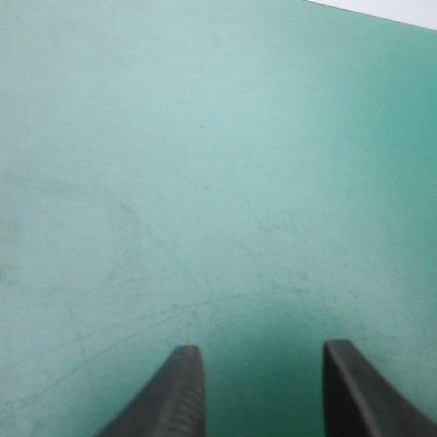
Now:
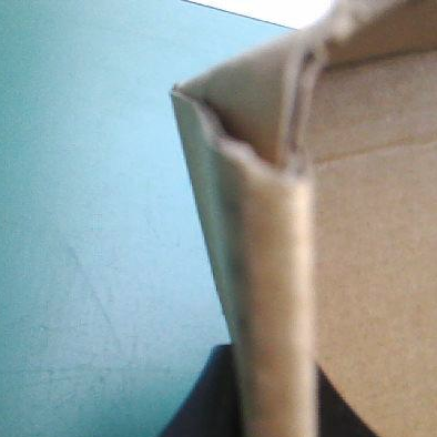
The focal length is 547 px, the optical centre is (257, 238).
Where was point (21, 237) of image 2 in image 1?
[109, 199]
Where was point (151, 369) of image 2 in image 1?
[252, 296]
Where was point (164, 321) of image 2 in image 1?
[247, 254]
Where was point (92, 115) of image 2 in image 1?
[121, 78]
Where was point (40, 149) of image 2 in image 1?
[90, 114]
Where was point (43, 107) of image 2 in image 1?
[77, 73]
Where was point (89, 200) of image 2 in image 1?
[150, 157]
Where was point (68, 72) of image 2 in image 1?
[83, 37]
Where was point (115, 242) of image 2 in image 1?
[185, 192]
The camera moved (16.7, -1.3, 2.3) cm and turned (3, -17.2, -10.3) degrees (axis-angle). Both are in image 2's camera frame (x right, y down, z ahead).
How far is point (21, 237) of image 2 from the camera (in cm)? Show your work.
In image 1: (109, 199)
Lens distortion: small
Without the rotation = (109, 199) rotated by (-3, 17.2, 10.3) degrees = (282, 218)
Disparity in x = 282 - 21 = 261 px
Pixels from centre = 282 - 257 = 25 px
Depth = (focal length * move right - pixels from centre * move ahead) / disparity = (547 * 16.7 - 25 * 2.3) / 261 = (9134.9 - 57.5) / 261 = 9077.4 / 261 = 34.8 cm
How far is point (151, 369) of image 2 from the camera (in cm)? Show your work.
In image 1: (252, 296)
Lens distortion: small
Without the rotation = (252, 296) rotated by (-3, 17.2, 10.3) degrees = (407, 342)
Disparity in x = 407 - 151 = 256 px
Pixels from centre = 407 - 257 = 150 px
Depth = (focal length * move right - pixels from centre * move ahead) / disparity = (547 * 16.7 - 150 * 2.3) / 256 = (9134.9 - 345) / 256 = 8789.9 / 256 = 34.3 cm
